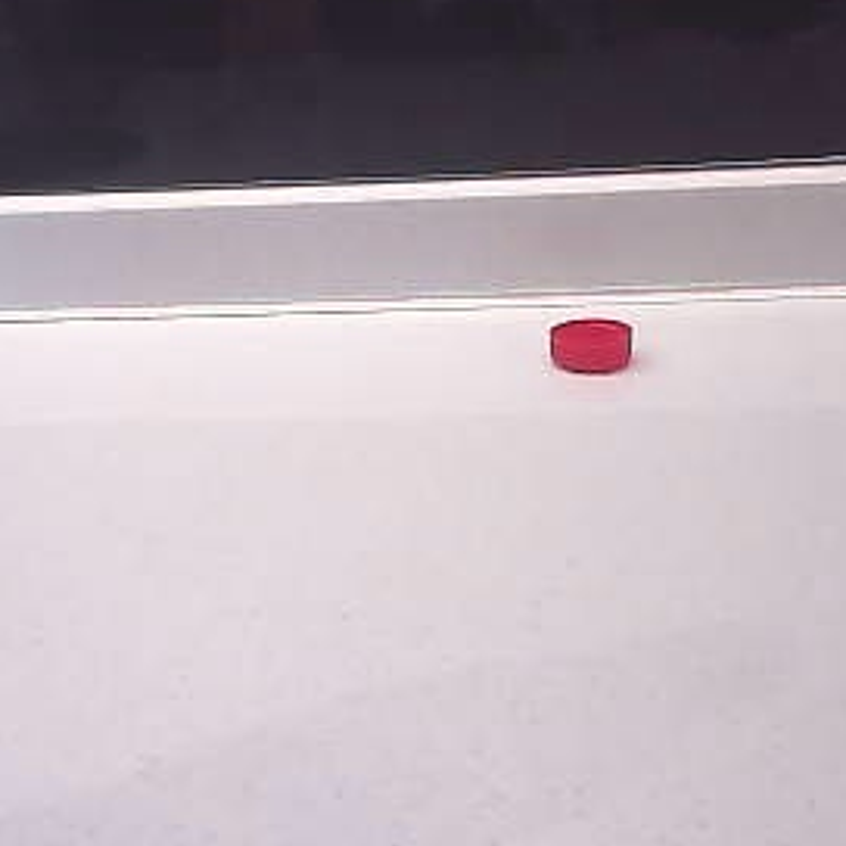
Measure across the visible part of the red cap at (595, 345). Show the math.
Actual span ≈ 3.1 cm
Edge pixels: (552, 345), (629, 345)
Apparent span = 629 - 552 = 77 px
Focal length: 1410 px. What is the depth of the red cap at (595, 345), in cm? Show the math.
Distance from the camera = focal length × actual span / apparent span = 1410 × 3.1 / 77 = 56.8 cm
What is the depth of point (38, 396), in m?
0.570
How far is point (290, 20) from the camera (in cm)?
62.9
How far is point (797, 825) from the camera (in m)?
0.303
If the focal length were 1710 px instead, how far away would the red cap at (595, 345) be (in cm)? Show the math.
Distance from the camera = focal length × actual span / apparent span = 1710 × 3.1 / 77 = 68.8 cm
